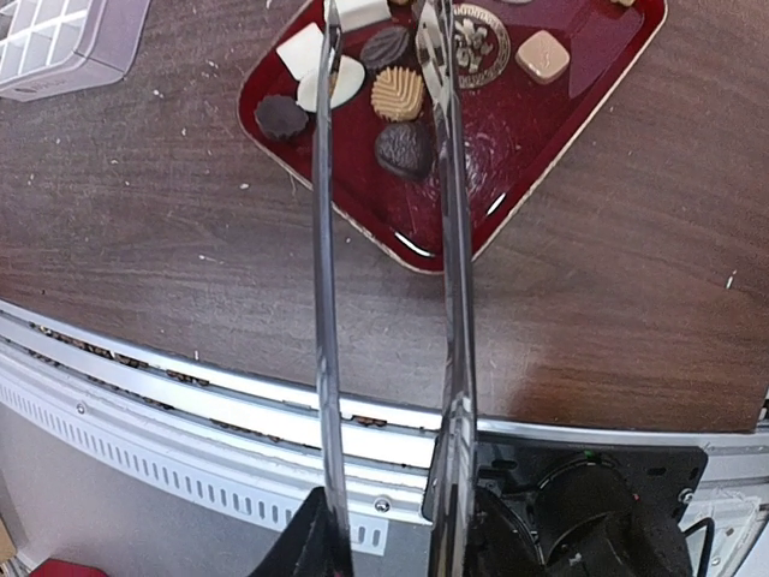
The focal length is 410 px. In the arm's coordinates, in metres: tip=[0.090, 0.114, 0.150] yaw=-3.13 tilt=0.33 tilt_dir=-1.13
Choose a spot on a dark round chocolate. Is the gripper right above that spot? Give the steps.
Dark round chocolate: pixel (281, 119)
Spot straight below the gripper: (432, 350)
Error right in the picture ≈ -0.076 m
Error up in the picture ≈ 0.133 m
Picture right, in the arm's axes = (cos(yaw), sin(yaw)) = (cos(-3.13), sin(-3.13)) = (-1.000, -0.012)
Picture up, in the arm's axes = (-sin(yaw), cos(yaw)) = (0.012, -1.000)
Move = error right · picture right + error up · picture up = -0.076 · (-1.000, -0.012) + 0.133 · (0.012, -1.000) = (0.078, -0.132) m
Goal = tip + move = (0.090, 0.114) + (0.078, -0.132) = (0.168, -0.018) m
Length of the move = √(0.078² + (-0.132)²) = 0.153 m
Lined up (within 0.02 m)? 0.153 ≥ 0.02, so no
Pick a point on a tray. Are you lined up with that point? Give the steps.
Tray: pixel (522, 123)
Spot straight below the gripper: (432, 350)
Error right in the picture ≈ 0.054 m
Error up in the picture ≈ 0.129 m
Picture right, in the arm's axes = (cos(yaw), sin(yaw)) = (cos(-3.13), sin(-3.13)) = (-1.000, -0.012)
Picture up, in the arm's axes = (-sin(yaw), cos(yaw)) = (0.012, -1.000)
Move = error right · picture right + error up · picture up = 0.054 · (-1.000, -0.012) + 0.129 · (0.012, -1.000) = (-0.052, -0.130) m
Goal = tip + move = (0.090, 0.114) + (-0.052, -0.130) = (0.038, -0.016) m
Length of the move = √((-0.052)² + (-0.130)²) = 0.140 m
Lined up (within 0.02 m)? 0.140 ≥ 0.02, so no
